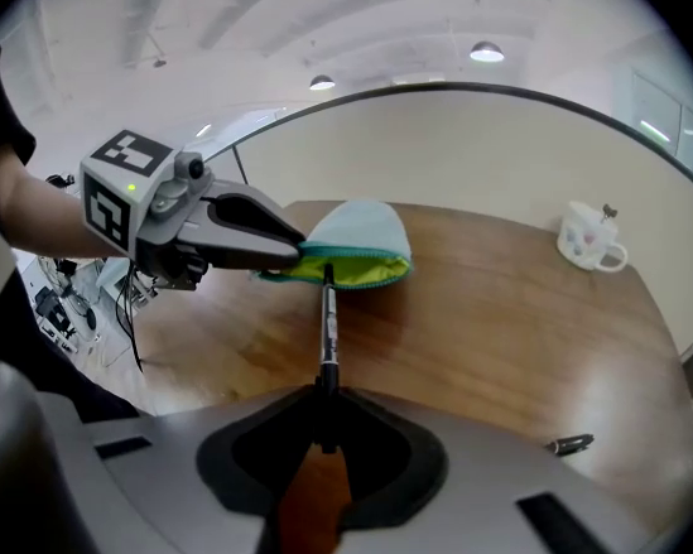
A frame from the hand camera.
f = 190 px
Camera distance of the table @ (492,298) (cm)? -> 20.0 cm
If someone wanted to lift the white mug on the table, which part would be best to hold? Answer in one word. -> Handle
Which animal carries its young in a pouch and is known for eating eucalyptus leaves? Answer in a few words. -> The koala
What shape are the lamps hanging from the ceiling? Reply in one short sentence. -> The lamps are dome-shaped.
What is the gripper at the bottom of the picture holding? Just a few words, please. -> A pen or marker
